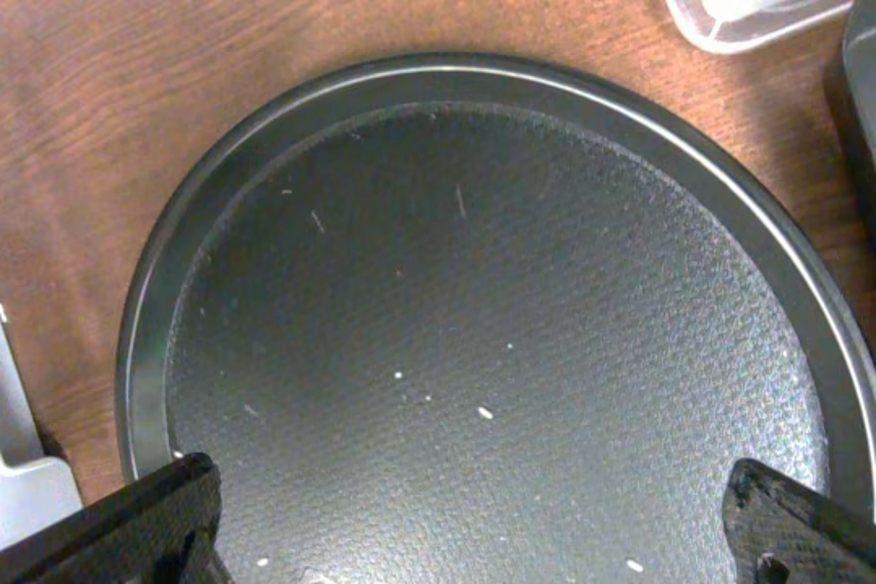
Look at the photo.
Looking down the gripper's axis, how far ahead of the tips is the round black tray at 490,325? Looks like 5.3 in.
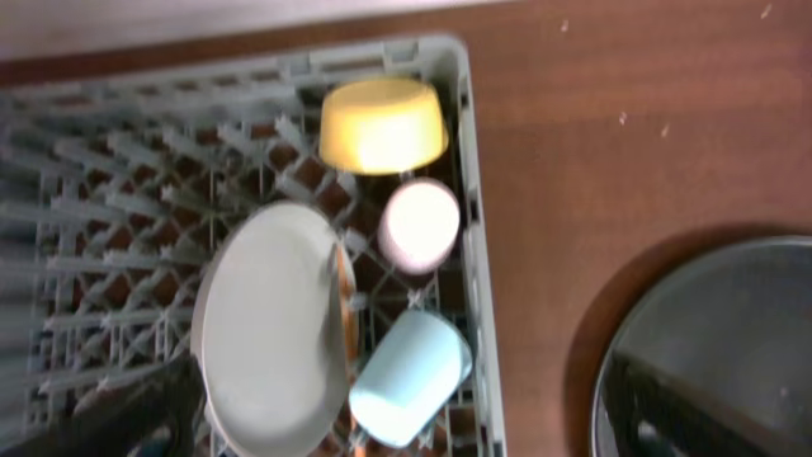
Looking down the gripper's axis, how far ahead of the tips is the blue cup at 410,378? Looks like 6.0 in.
